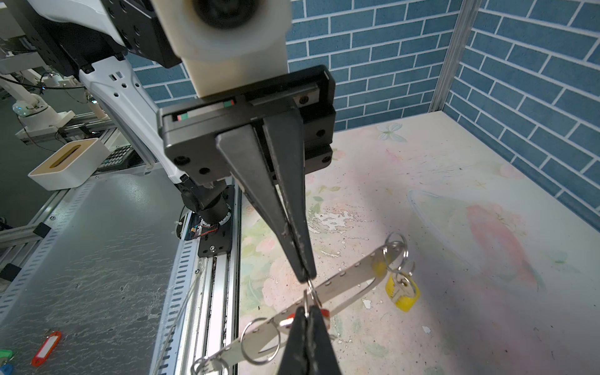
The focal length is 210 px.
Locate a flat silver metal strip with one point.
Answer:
(350, 282)

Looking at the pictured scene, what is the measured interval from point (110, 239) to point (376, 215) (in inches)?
25.40

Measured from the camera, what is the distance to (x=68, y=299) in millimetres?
430

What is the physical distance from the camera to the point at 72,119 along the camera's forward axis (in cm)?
93.4

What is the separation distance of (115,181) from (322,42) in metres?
0.74

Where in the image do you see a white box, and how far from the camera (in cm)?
(69, 162), 66.6 cm

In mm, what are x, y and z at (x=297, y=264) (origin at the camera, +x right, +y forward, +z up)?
(-3, 99, -30)

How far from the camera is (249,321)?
37.1cm

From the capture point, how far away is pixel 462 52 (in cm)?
65.2

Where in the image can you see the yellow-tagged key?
(402,292)

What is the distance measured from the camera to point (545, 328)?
32.4 centimetres

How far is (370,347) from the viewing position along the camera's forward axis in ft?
1.09

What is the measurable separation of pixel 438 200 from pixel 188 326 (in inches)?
22.58

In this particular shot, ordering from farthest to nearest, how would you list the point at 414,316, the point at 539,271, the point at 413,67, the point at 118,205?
the point at 413,67 > the point at 118,205 > the point at 539,271 > the point at 414,316

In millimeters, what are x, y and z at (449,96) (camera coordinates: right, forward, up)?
(500, 733, 325)

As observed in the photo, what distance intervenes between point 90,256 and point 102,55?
1.403 feet

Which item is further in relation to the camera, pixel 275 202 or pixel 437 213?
pixel 437 213

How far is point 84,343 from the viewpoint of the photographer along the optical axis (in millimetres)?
373

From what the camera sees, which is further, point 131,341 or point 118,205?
point 118,205

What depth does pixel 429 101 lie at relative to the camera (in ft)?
2.55
